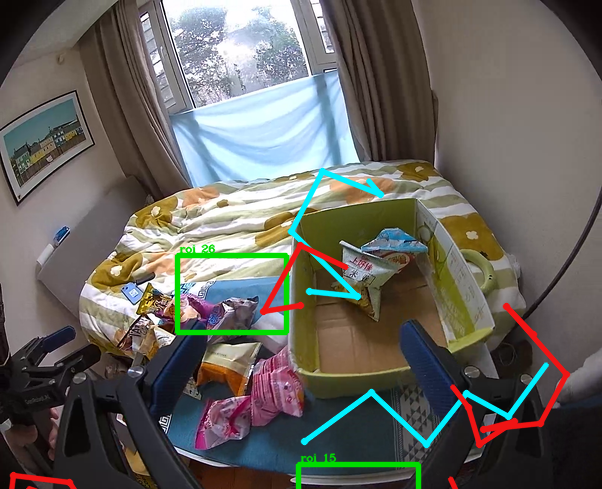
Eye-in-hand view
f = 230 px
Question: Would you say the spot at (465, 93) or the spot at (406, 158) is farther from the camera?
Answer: The spot at (406, 158).

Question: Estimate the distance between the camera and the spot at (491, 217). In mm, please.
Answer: 784 mm.

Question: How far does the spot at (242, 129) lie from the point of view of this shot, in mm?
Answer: 1385 mm.

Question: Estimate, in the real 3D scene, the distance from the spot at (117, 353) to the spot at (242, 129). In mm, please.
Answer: 1534 mm.

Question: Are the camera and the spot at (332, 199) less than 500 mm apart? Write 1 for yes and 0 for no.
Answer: 0

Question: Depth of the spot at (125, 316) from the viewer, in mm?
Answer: 771 mm.

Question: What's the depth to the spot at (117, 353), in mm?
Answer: 751 mm.

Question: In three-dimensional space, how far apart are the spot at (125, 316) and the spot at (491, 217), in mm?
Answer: 1704 mm.

